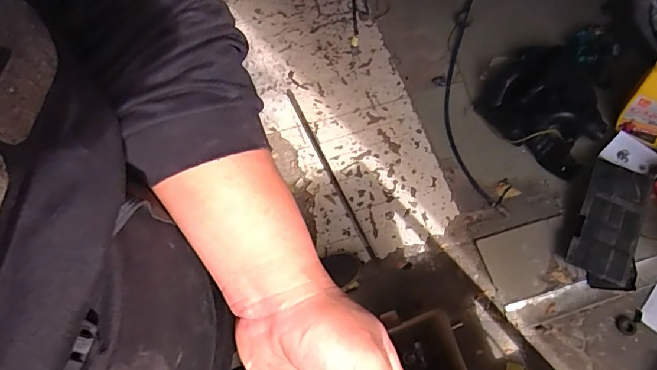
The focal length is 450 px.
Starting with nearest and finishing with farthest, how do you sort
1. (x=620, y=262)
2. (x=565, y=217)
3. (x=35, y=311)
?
(x=35, y=311), (x=620, y=262), (x=565, y=217)

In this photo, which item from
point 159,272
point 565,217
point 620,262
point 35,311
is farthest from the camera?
point 565,217

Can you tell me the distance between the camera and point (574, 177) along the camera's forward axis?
4.460 feet

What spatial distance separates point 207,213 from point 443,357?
3.185 ft

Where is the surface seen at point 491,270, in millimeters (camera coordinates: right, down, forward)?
(488, 257, 1299)

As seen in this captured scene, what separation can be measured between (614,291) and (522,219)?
0.32 metres

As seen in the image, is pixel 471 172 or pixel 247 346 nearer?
pixel 247 346

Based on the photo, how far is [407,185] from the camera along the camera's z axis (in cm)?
144.5

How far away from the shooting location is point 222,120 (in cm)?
31.6

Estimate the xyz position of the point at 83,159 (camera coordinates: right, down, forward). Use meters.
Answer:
(-0.130, -0.014, 0.259)

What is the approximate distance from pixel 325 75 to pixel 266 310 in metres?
1.47

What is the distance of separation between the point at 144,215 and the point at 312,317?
124 millimetres

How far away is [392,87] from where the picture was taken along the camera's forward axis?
1636 millimetres

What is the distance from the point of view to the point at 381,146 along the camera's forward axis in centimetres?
152.5

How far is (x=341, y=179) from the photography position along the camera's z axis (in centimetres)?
149.0

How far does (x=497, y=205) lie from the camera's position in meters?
1.37

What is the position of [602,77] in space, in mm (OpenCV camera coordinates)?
(967, -381, 1475)

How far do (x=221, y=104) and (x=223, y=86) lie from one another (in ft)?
0.04

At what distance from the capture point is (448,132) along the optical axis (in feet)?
4.96

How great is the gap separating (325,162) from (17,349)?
1.34m

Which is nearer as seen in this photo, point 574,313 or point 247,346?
point 247,346

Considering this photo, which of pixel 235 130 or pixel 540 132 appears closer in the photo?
pixel 235 130

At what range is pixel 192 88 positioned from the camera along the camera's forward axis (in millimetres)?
307
